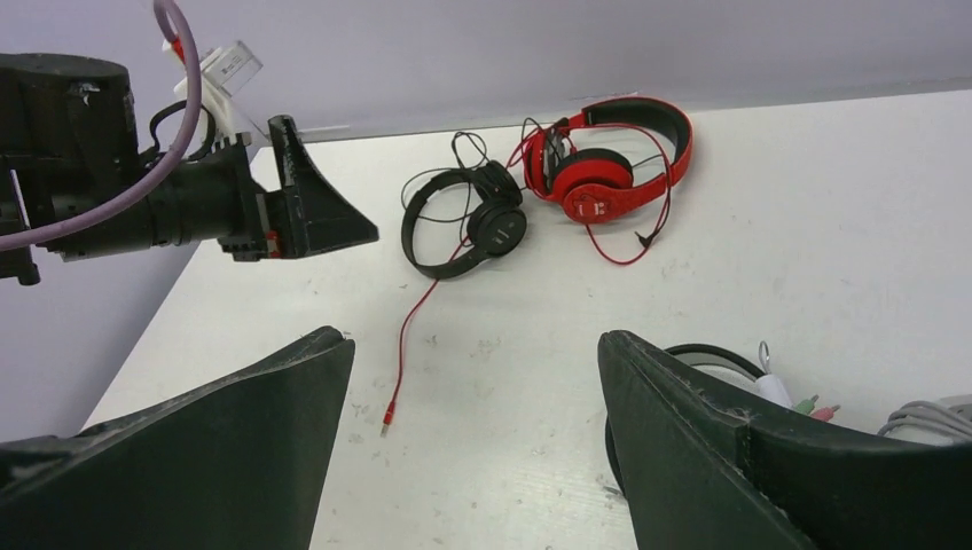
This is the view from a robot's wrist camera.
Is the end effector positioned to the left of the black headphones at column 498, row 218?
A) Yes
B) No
A)

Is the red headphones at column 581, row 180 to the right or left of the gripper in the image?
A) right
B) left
A)

